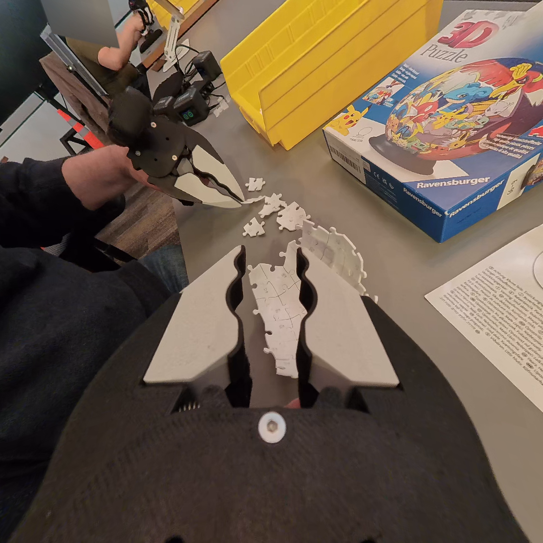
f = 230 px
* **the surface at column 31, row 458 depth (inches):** 6.0
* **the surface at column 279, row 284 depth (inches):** 9.6
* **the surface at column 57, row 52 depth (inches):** 47.8
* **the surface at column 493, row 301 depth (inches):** 7.0
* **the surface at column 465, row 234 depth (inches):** 8.1
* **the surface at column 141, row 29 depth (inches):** 56.7
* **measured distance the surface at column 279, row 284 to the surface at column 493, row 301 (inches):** 7.0
